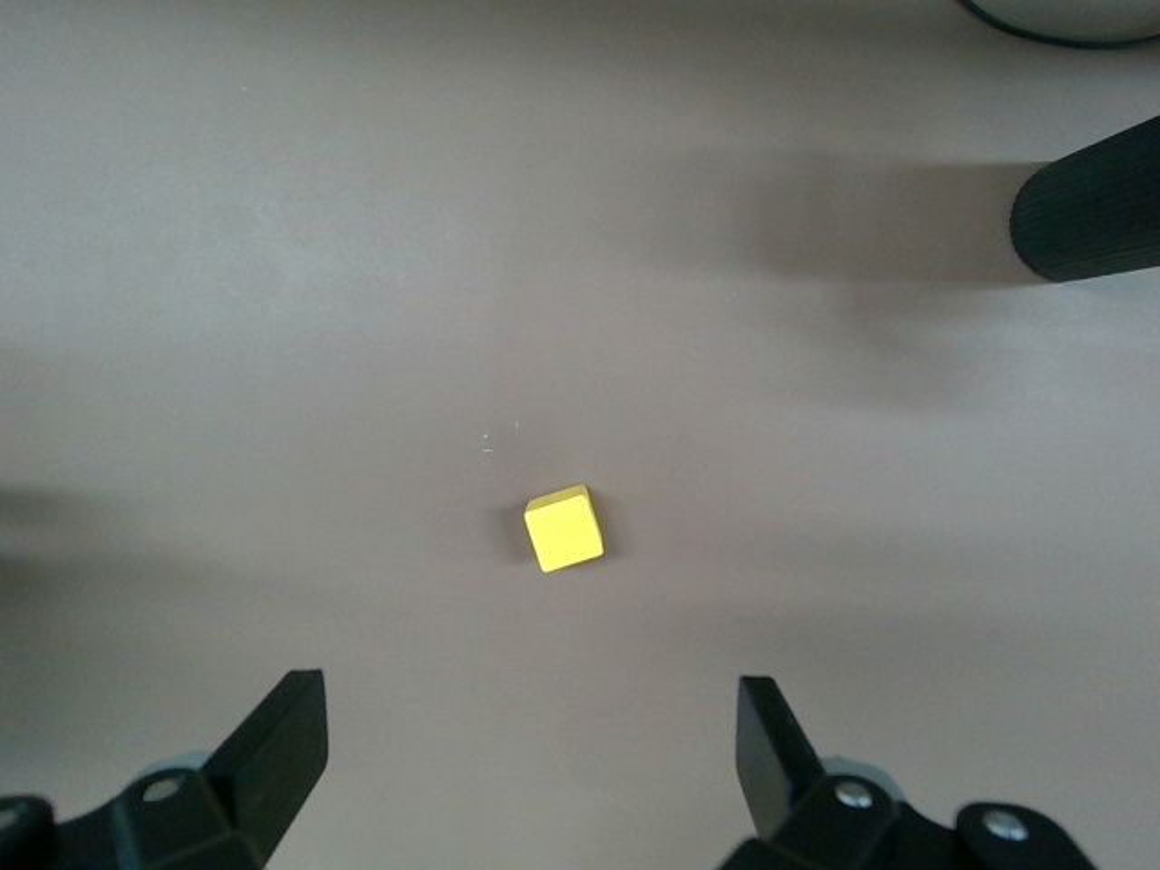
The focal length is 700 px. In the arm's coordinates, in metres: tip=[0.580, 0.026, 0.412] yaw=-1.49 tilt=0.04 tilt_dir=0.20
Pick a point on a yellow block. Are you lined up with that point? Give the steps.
Yellow block: at (562, 517)
Where the gripper would land: (569, 472)
Offset right in the image ≈ -0.005 m
Offset up in the image ≈ -0.028 m
Image right, in the arm's axes = (cos(yaw), sin(yaw)) = (cos(-1.49), sin(-1.49)) = (0.081, -0.997)
Image up, in the arm's axes = (-sin(yaw), cos(yaw)) = (0.997, 0.081)
Move = offset right × image right + offset up × image up = -0.005 × (0.081, -0.997) + (-0.028) × (0.997, 0.081) = (-0.028, 0.003) m
Target = tip + move = (0.580, 0.026) + (-0.028, 0.003) = (0.552, 0.029) m
Distance to move = √((-0.028)² + 0.003²) = 0.028 m
Lined up (within 0.02 m)? 0.028 ≥ 0.02, so no
